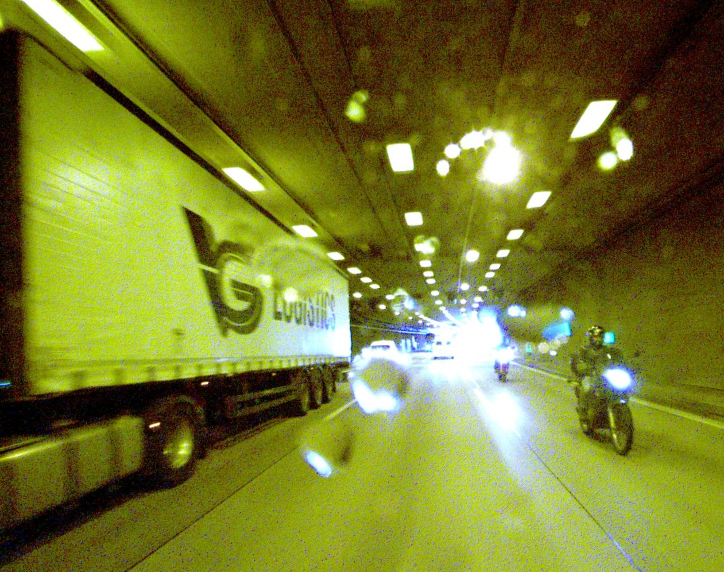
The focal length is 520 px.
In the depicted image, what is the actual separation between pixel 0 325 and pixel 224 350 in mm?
3511

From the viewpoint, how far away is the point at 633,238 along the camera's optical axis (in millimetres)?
15658

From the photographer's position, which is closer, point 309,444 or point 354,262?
point 309,444

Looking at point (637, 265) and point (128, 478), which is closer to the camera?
point (128, 478)

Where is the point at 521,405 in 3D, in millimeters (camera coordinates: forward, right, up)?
(12289, 4010, -2950)

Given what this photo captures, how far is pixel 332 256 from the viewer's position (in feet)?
62.9

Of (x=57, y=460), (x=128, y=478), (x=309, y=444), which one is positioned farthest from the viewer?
(x=309, y=444)

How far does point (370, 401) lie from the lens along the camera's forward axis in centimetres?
1493

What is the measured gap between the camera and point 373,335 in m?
63.1

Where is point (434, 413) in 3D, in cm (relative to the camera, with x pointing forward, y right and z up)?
(1183, 177, -296)

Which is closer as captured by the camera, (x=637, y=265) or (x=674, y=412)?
(x=674, y=412)

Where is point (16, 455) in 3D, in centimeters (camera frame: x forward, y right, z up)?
(434, -263, -133)

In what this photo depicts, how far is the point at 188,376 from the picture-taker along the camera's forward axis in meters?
6.41

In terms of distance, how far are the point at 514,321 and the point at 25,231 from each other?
49233mm

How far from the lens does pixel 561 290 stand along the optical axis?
26.3 metres

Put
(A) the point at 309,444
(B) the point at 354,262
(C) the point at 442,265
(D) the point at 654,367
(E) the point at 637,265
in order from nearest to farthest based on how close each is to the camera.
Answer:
(A) the point at 309,444 < (D) the point at 654,367 < (E) the point at 637,265 < (B) the point at 354,262 < (C) the point at 442,265

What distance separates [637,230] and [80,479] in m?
15.3

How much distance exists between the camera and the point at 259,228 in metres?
9.27

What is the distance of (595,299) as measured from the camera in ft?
65.9

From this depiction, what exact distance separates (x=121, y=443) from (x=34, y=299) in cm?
165

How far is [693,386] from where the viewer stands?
11797 millimetres

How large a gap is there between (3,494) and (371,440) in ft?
18.9

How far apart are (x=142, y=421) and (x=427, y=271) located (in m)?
20.5
